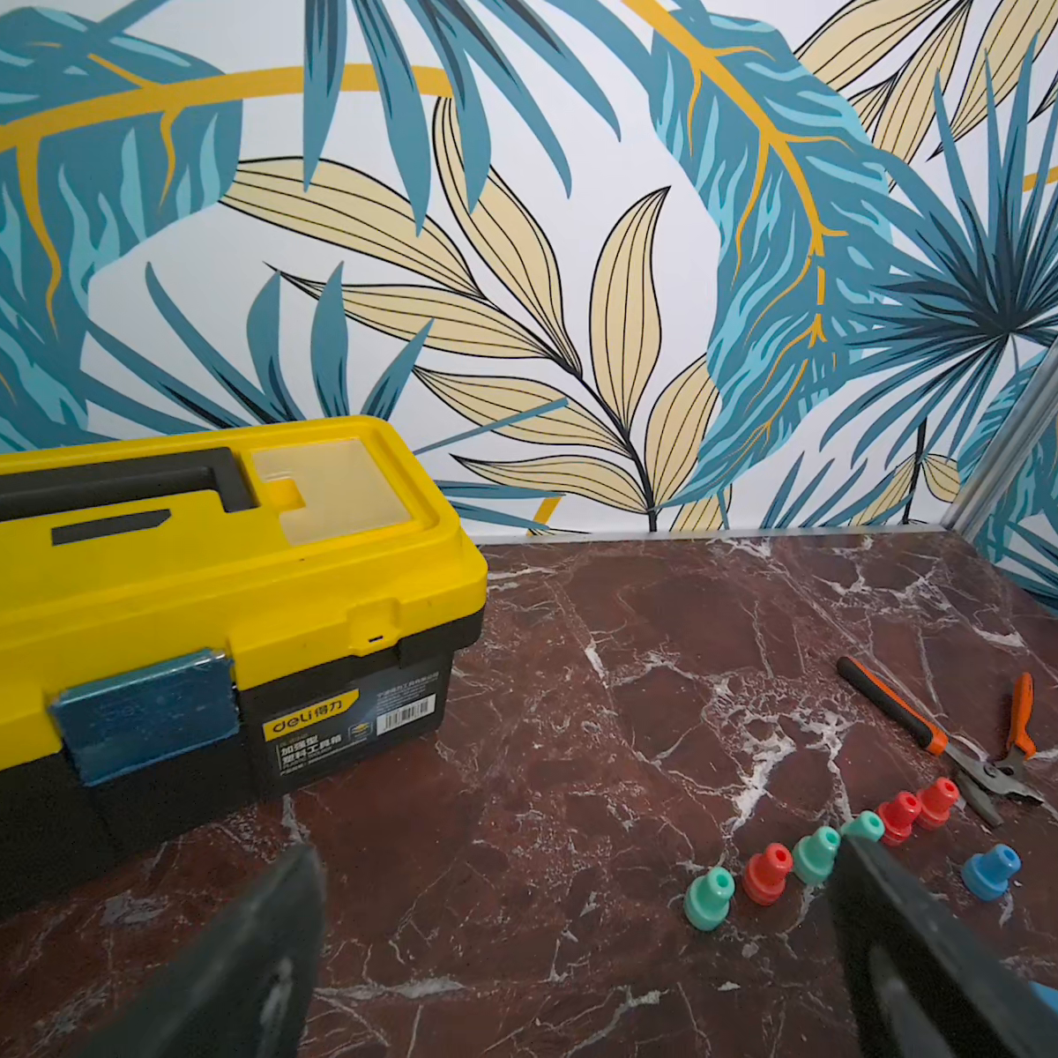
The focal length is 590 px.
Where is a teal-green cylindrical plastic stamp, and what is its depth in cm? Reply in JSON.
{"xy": [711, 890], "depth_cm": 36.9}
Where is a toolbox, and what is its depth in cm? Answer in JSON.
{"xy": [53, 651], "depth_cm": 24.6}
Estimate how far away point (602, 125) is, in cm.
48.5
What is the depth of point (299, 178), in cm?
44.1
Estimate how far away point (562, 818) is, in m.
0.420
